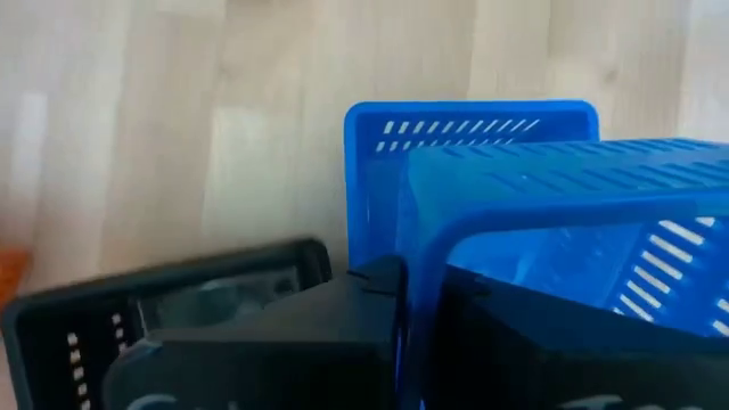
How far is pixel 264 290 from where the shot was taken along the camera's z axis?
191 millimetres

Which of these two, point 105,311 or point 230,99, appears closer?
point 105,311

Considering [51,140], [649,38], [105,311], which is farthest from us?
[649,38]

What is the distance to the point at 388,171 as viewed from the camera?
0.189 m

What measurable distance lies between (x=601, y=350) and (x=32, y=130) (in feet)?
0.815

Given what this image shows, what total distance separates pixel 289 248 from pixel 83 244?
0.106m

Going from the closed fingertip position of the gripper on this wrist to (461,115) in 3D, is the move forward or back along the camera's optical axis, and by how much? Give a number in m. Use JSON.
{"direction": "forward", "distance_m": 0.059}

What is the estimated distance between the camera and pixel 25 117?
184mm

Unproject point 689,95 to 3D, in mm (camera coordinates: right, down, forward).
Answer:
(206, -72, 234)

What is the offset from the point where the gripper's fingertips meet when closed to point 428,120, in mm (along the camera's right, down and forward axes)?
(18, -59, 60)

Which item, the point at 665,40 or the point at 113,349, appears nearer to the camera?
the point at 113,349

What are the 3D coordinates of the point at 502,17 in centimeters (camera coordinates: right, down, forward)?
(8.0, -11.3, 21.7)

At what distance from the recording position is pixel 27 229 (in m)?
0.184

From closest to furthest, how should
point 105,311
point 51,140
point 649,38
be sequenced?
1. point 105,311
2. point 51,140
3. point 649,38

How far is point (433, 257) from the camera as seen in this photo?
0.225 ft

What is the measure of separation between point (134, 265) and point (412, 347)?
0.175 metres

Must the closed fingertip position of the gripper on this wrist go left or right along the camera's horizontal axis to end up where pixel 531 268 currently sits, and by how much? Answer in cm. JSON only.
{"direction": "right", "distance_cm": 5.0}

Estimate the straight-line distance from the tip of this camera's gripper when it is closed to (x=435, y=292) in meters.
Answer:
0.039

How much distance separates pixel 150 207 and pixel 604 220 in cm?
20.0

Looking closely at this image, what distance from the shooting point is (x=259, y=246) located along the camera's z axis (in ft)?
0.643

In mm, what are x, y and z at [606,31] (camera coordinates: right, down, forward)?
(148, -110, 226)

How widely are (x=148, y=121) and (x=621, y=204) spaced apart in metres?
0.209

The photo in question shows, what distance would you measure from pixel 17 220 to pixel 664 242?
0.944 ft

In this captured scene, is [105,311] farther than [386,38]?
No

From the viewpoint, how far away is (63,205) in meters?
0.186

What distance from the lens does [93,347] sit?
0.157 metres

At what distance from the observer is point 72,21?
0.187 m
